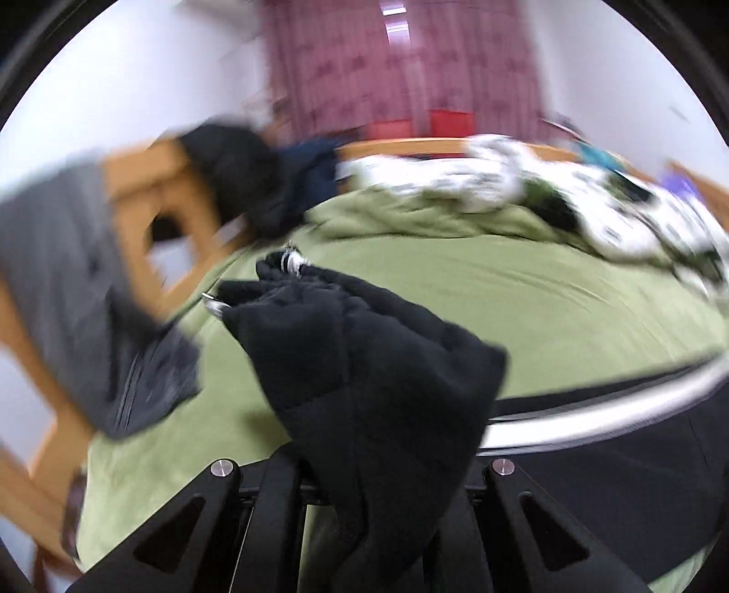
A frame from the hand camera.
Q1. Of point column 487, row 260 and point column 461, row 419, which sits deeper in the scene? Answer in JSON.
A1. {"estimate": "point column 487, row 260"}

Q2. Does point column 517, row 321 sit beyond the 83 centimeters mark from the camera? Answer in JSON.
A2. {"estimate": false}

Q3. Looking at this photo, is point column 124, row 268 or point column 148, row 283 farther from where the picture was taken? Answer in JSON.
A3. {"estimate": "point column 148, row 283"}

Q4. Determine whether point column 187, row 201 is located at a distance greater than 100 centimeters from the camera. Answer in JSON.
A4. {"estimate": false}

Q5. What is the depth value of point column 187, row 139? Give it in cm. Answer in JSON.
A5. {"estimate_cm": 47.7}

Q6. How much is the distance from point column 187, row 139 to point column 148, row 283? Give it in cm. Answer in JSON.
A6. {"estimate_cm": 35.8}

